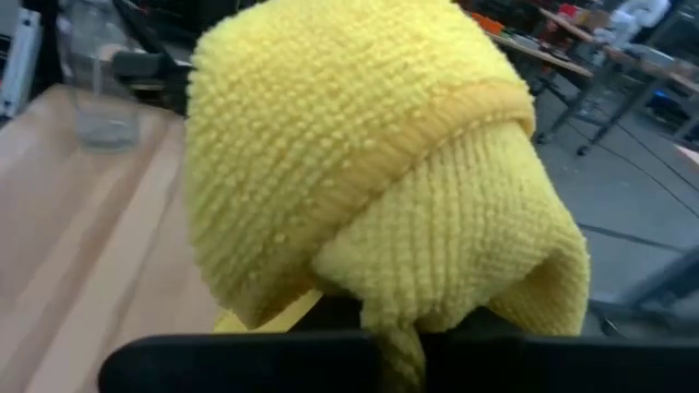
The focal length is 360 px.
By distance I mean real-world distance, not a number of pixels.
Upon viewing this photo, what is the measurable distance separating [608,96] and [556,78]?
53.1cm

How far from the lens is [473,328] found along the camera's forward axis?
61mm

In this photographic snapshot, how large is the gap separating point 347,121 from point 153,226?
0.45m

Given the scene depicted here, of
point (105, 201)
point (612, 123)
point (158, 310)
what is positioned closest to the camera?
point (158, 310)

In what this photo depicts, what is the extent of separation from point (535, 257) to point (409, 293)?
2.7 cm

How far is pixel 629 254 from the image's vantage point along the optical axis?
2.68 metres

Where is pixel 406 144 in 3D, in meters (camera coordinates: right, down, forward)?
(0.010, -0.010, 0.064)

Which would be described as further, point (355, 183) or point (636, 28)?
point (636, 28)

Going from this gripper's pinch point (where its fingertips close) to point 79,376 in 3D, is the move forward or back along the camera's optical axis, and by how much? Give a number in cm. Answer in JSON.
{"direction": "forward", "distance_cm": 19.7}

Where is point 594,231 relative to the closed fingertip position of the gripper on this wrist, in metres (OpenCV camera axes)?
(1.880, 0.241, 2.637)

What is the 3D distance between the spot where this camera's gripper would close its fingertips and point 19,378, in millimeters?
364

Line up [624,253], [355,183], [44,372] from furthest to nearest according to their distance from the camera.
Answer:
[624,253] → [44,372] → [355,183]

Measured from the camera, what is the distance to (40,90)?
1.740 ft

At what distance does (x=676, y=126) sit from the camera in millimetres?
4236

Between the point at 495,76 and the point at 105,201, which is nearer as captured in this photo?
the point at 495,76

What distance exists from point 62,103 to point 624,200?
4.10 m

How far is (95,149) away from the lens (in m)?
0.49

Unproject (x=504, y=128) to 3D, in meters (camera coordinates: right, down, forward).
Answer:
(0.029, -0.014, 0.068)

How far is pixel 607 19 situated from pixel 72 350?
13.155 feet

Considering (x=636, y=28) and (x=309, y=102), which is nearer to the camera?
(x=309, y=102)

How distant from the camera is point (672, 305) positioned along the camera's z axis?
2124 millimetres

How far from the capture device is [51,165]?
1.470 feet

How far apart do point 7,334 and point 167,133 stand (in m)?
0.34

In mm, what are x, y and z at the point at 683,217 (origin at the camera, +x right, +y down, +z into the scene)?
(3268, 188, 3473)

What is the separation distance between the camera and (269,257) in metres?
0.07

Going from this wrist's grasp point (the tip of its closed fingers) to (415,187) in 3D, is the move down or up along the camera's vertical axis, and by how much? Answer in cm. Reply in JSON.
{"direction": "up", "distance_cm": 2.1}

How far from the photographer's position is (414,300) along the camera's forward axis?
0.06 metres
